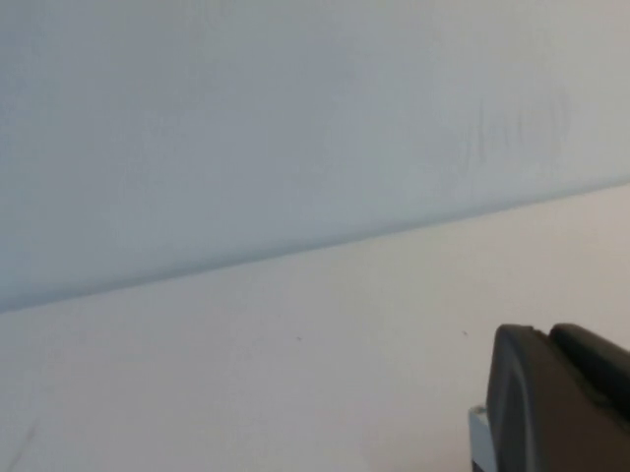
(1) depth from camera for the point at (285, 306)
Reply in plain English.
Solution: Somewhere near 25.9 inches.
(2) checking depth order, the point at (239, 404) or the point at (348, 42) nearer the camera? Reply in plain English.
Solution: the point at (239, 404)
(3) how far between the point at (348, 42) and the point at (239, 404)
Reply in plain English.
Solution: Straight line: 15.7 inches.
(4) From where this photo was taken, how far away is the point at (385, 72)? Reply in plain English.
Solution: Roughly 26.7 inches.
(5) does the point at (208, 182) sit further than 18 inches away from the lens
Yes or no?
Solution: yes
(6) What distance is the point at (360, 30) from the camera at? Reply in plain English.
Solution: The point at (360, 30) sits about 25.6 inches away.
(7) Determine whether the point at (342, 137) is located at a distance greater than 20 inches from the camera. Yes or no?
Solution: yes
